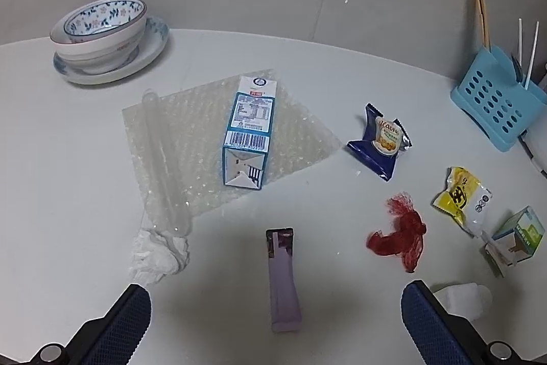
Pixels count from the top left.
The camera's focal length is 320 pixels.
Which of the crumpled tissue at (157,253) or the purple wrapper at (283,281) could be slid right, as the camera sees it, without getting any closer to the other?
the purple wrapper

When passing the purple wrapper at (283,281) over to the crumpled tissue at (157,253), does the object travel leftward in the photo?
yes

